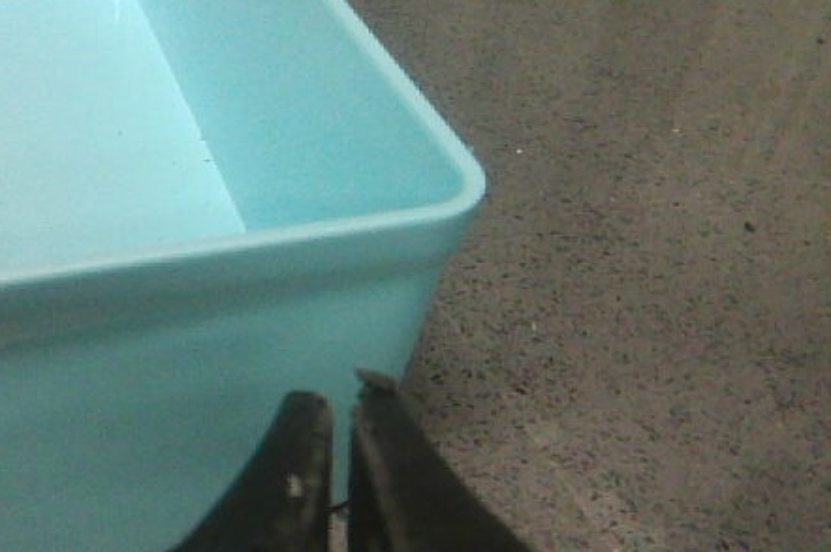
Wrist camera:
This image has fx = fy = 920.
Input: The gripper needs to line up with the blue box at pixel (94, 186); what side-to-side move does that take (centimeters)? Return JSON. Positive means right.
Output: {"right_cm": -8.0}
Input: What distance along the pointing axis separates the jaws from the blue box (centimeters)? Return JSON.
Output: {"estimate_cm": 20.6}
